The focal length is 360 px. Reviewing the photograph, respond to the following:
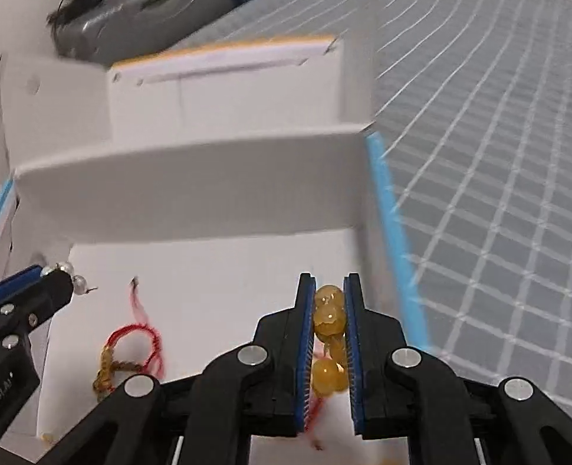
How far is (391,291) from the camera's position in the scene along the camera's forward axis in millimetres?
201

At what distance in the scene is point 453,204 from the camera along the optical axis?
0.35 metres

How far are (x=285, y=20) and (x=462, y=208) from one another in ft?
1.95

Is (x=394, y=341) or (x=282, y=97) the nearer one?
(x=394, y=341)

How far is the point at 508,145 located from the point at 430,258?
0.23m

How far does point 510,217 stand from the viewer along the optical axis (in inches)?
13.04

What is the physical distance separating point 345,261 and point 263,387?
0.844ft

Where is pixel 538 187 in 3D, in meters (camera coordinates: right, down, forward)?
(0.296, -0.048, 0.352)

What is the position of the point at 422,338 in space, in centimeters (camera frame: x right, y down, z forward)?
(6.5, 5.3, 16.3)

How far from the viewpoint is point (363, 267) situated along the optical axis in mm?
317

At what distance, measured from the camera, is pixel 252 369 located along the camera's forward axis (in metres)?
0.07

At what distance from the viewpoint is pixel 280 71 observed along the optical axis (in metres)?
0.44

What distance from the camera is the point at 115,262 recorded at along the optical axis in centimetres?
35.1

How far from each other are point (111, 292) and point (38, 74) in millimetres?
248

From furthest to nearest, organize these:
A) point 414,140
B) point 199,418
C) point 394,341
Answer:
point 414,140 → point 394,341 → point 199,418

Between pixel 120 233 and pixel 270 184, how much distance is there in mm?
174

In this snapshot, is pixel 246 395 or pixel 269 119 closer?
pixel 246 395

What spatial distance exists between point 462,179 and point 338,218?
6.42 inches

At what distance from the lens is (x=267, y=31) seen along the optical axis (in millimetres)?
678

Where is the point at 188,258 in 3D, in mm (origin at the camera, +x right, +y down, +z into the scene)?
(-95, 26, 345)

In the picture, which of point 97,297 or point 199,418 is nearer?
point 199,418

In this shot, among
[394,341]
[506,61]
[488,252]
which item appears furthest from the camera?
[506,61]

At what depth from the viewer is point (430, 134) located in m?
0.43
